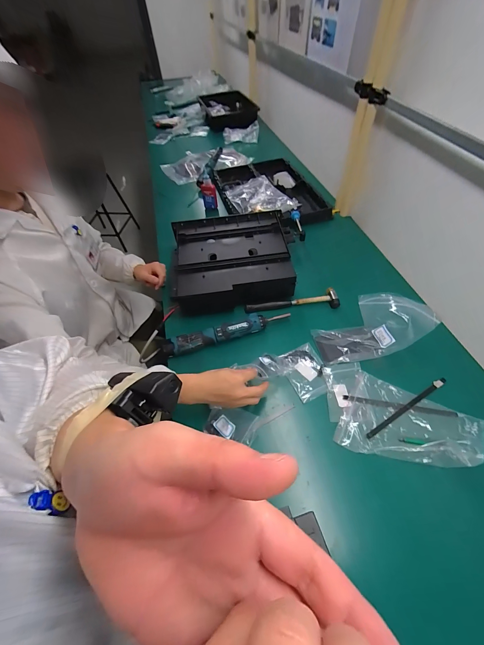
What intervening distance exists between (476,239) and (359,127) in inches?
19.53

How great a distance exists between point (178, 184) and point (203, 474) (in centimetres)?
133.8

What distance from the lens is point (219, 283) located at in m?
0.68

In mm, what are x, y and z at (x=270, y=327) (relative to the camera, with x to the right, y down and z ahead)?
(74, 14, 696)

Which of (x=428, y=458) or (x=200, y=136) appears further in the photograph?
(x=200, y=136)

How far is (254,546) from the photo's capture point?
130 millimetres

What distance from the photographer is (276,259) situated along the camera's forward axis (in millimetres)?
721

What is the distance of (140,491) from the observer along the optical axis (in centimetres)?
12.4

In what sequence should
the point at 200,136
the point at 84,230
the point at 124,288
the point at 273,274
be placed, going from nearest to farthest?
the point at 273,274 → the point at 84,230 → the point at 124,288 → the point at 200,136

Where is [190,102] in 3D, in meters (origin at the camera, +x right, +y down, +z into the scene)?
(-0.384, -1.638, 1.996)

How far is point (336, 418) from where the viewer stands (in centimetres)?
55.4

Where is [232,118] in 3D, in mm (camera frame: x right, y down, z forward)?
(-52, -1127, 1481)

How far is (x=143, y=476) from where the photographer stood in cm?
12.4

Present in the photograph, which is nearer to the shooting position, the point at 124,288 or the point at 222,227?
the point at 222,227

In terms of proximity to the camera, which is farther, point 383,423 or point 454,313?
point 454,313

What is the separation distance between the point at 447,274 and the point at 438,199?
242mm

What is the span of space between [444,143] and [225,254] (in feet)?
2.13

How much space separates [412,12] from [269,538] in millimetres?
1000

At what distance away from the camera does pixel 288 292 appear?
2.384ft

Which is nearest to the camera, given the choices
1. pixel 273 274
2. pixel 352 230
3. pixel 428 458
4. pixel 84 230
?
pixel 428 458

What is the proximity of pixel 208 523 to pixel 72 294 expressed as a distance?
0.68 metres

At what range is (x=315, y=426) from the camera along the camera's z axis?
55.5 cm

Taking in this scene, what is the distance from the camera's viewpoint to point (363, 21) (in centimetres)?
72.7
